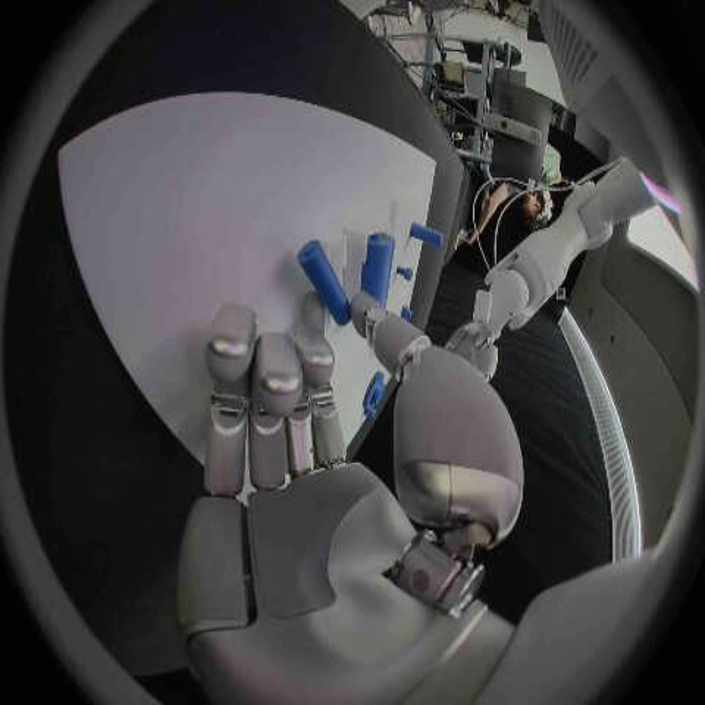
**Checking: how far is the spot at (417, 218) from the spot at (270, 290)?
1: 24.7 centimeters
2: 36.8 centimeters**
1

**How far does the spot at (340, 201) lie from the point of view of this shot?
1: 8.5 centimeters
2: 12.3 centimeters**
2

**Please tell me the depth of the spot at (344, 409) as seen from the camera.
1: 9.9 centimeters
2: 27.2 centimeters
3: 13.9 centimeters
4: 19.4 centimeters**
2

